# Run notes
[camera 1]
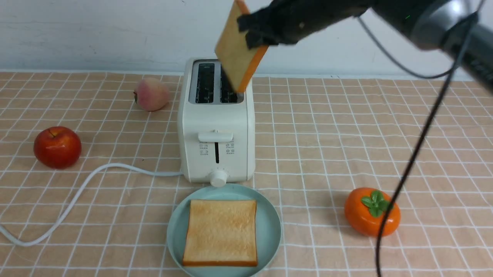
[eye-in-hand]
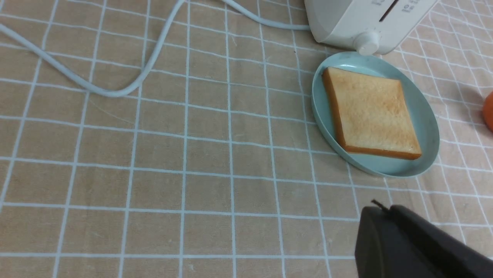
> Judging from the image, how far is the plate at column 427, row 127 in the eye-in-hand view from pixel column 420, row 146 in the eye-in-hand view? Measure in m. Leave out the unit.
0.050
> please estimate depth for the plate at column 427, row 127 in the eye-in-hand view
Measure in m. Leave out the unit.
0.463
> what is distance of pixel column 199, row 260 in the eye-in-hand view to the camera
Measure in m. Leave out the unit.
0.314
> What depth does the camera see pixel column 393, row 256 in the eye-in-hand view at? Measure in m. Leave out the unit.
0.088
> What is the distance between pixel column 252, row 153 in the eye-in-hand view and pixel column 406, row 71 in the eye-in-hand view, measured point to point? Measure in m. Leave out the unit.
0.296
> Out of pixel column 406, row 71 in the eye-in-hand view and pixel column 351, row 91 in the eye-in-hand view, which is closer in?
pixel column 351, row 91 in the eye-in-hand view
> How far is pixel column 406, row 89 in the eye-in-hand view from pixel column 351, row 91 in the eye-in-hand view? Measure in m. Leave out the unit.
0.105
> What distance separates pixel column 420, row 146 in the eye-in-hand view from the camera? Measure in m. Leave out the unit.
0.430
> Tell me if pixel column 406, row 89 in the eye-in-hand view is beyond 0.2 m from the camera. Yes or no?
Yes.
